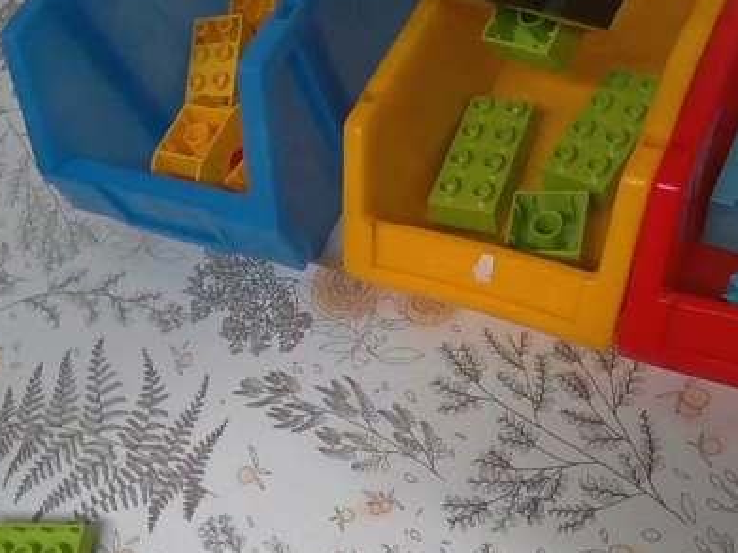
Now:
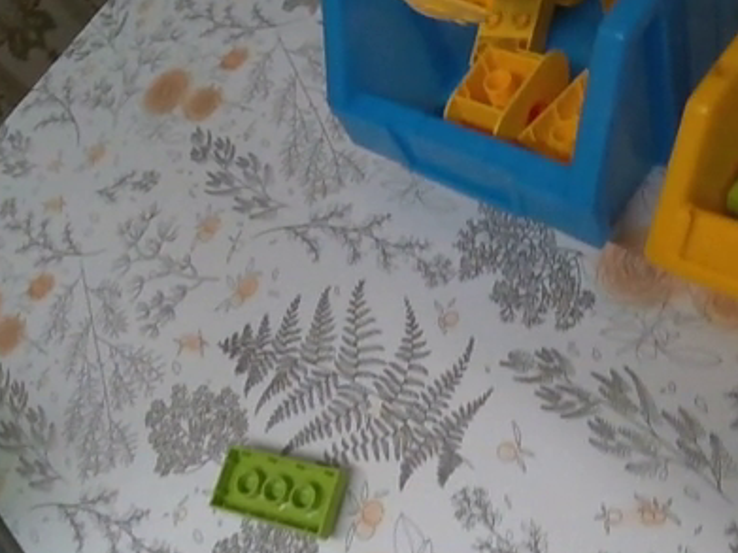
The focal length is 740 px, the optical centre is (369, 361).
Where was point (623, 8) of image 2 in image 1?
[257, 47]
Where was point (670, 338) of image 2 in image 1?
[380, 342]
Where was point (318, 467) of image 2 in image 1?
[65, 526]
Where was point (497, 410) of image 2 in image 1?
[234, 437]
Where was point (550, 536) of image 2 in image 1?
[291, 547]
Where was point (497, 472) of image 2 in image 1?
[239, 496]
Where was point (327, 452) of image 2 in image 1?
[77, 510]
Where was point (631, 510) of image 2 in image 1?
[361, 506]
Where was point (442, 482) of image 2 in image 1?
[189, 516]
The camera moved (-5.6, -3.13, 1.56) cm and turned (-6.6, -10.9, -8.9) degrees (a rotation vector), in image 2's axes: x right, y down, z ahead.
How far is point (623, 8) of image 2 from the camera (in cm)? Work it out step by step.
In image 1: (257, 47)
Lens distortion: small
Corrected for the turn = (257, 47) rotated by (6.6, 10.9, 8.9) degrees = (455, -61)
Disparity in x = 455 - 623 = -168 px
Pixels from centre = 455 - 369 = 86 px
Depth = (focal length * move right - pixels from centre * move ahead) / disparity = (740 * (-5.6) - 86 * 1.56) / (-168) = (-4144 - 134.16) / (-168) = -4278.16 / (-168) = 25.5 cm
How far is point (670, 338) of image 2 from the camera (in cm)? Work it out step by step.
In image 1: (380, 342)
Lens distortion: small
Corrected for the turn = (380, 342) rotated by (6.6, 10.9, 8.9) degrees = (533, 268)
Disparity in x = 533 - 670 = -137 px
Pixels from centre = 533 - 369 = 164 px
Depth = (focal length * move right - pixels from centre * move ahead) / disparity = (740 * (-5.6) - 164 * 1.56) / (-137) = (-4144 - 255.84) / (-137) = -4399.84 / (-137) = 32.1 cm
